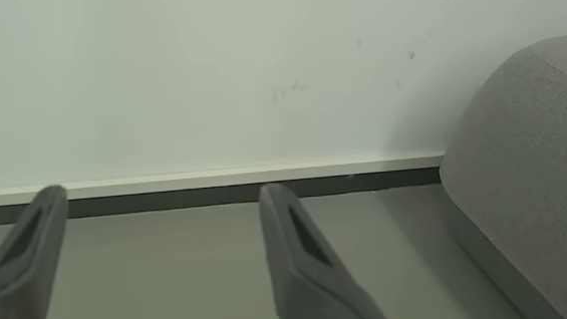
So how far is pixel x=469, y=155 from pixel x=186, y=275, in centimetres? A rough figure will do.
About 41 centimetres
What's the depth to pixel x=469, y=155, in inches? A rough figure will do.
About 28 inches
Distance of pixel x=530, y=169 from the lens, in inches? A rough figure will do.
About 25 inches
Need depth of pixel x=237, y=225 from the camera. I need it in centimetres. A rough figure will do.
About 79 centimetres
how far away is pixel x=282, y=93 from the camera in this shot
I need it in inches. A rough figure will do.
About 30 inches
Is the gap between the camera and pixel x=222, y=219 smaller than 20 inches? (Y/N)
N
